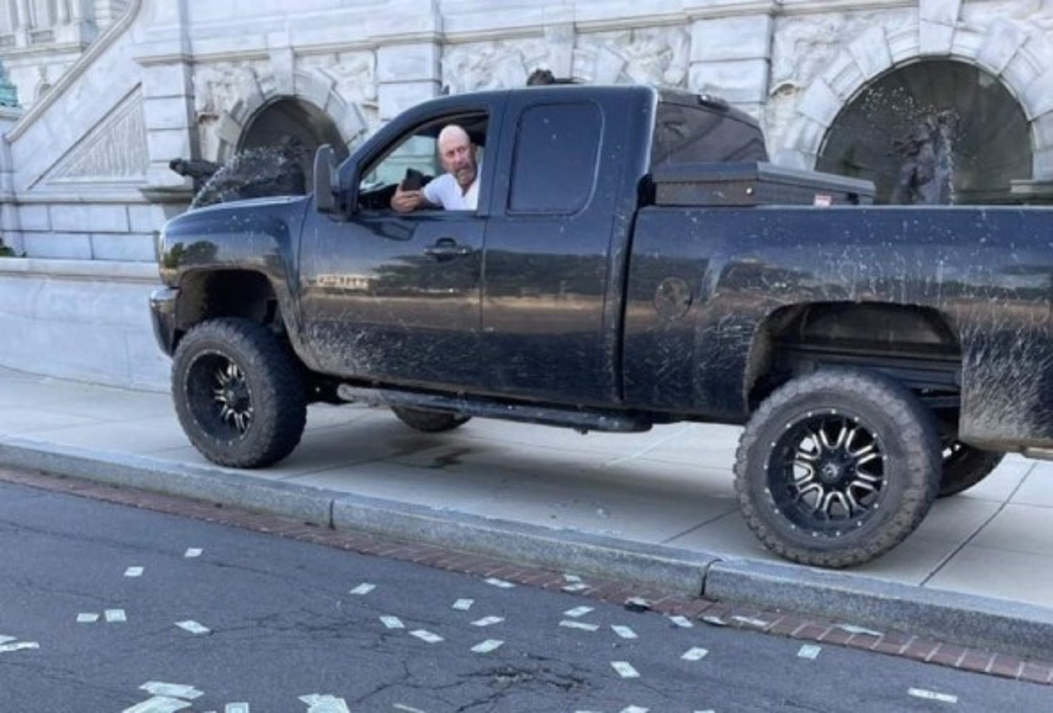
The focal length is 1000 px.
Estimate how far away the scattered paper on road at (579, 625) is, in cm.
421.1
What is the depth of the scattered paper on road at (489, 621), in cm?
423.4
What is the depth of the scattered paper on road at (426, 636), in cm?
406.6
